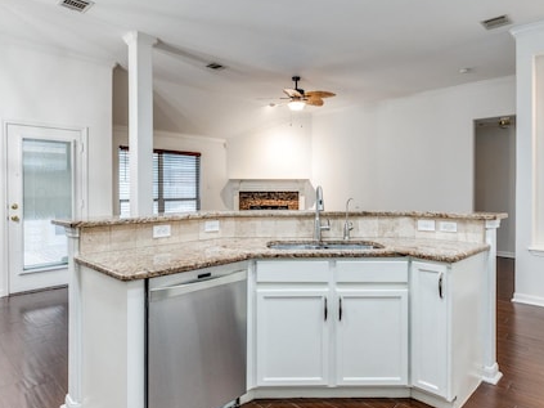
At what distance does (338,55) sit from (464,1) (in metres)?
1.68

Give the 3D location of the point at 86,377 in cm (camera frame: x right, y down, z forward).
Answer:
(-97, 91, 201)

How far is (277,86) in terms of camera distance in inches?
247

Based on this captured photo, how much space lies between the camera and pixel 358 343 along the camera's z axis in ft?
7.23

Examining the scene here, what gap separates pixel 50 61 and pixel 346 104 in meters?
5.14

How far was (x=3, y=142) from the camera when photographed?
13.9 feet

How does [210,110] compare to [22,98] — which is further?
[210,110]

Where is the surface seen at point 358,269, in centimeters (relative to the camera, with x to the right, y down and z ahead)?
(49, 37, 218)

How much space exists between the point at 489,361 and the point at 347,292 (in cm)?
112

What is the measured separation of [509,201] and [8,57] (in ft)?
24.5

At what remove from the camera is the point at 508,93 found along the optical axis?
18.6ft

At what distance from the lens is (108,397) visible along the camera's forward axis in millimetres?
1813

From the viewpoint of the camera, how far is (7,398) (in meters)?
2.28

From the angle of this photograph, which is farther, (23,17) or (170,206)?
(170,206)

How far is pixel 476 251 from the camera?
225 centimetres

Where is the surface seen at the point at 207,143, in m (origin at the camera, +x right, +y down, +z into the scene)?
(-1.37, -1.29, 8.11)

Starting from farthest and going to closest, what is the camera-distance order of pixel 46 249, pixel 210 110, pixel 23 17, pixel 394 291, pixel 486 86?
1. pixel 210 110
2. pixel 486 86
3. pixel 46 249
4. pixel 23 17
5. pixel 394 291

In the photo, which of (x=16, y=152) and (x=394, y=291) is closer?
(x=394, y=291)

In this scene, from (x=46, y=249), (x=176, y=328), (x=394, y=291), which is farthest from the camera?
(x=46, y=249)

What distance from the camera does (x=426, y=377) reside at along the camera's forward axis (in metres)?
2.14

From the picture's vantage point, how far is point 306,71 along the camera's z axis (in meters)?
5.49

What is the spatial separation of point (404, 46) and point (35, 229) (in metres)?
4.89

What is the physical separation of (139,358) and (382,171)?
626cm
